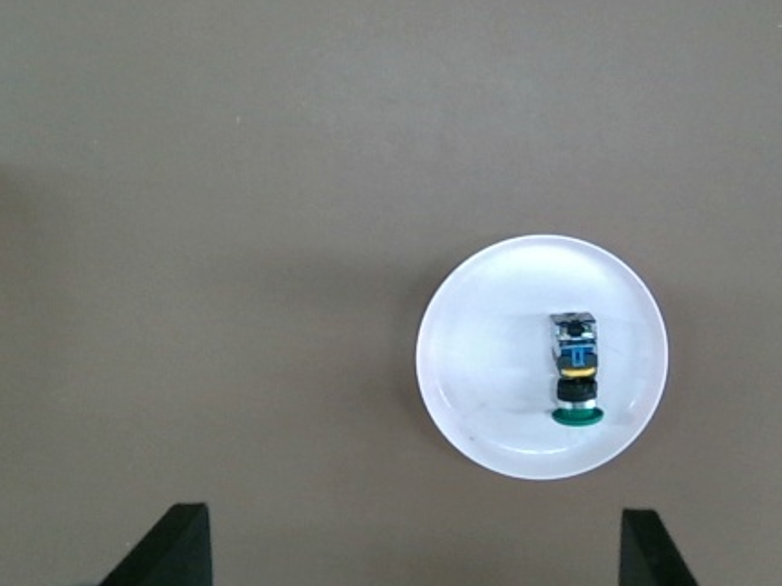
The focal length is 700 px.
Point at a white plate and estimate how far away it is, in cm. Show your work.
Location: (486, 368)
Edge pixels: (417, 357), (667, 357)
Apparent span = 667 - 417 = 250 px
Actual span ≈ 18.5 cm
Distance from the camera = focal length × actual span / apparent span = 700 × 18.5 / 250 = 51.8 cm
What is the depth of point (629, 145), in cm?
51.3
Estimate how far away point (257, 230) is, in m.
0.52
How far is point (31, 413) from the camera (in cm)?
54.2
